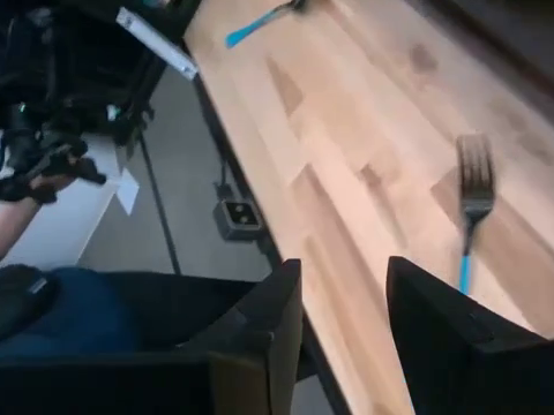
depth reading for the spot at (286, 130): 46.5cm.
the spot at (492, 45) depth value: 28.9cm.
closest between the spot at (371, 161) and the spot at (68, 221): The spot at (371, 161).
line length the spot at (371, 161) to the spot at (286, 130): 13.5cm.
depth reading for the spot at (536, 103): 26.3cm.
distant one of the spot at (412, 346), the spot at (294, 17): The spot at (294, 17).
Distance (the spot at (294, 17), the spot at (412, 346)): 47.9cm.
